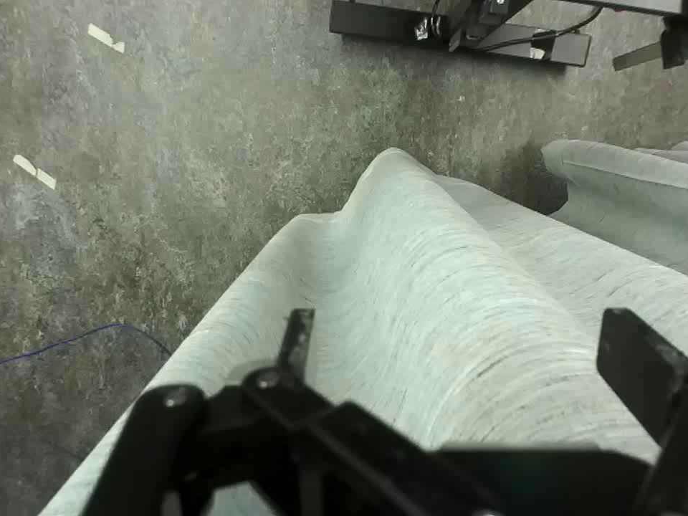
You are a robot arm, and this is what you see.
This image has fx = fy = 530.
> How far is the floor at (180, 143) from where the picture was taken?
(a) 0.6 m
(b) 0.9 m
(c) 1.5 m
(c)
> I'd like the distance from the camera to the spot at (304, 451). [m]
0.1 m
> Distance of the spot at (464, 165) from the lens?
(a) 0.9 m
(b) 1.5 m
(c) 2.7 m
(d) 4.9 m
(b)
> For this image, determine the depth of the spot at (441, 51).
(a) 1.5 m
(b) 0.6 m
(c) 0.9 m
(a)
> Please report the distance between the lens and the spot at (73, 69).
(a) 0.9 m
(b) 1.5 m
(b)
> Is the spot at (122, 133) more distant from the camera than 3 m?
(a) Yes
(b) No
(b)
